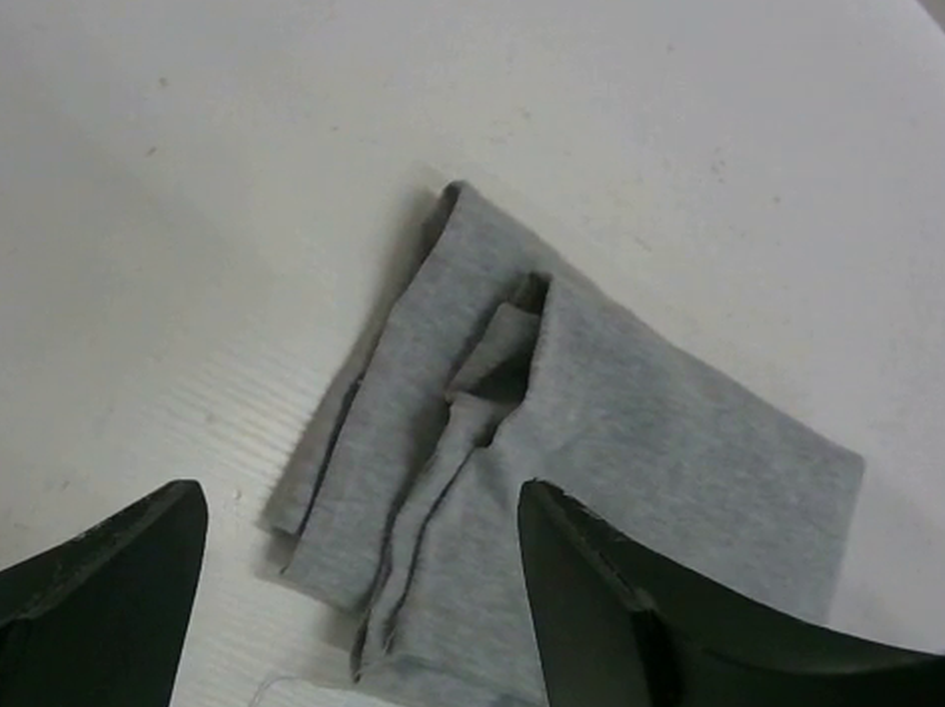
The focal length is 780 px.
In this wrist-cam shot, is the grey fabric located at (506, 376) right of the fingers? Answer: Yes
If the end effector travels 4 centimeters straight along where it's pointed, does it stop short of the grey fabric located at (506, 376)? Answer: Yes
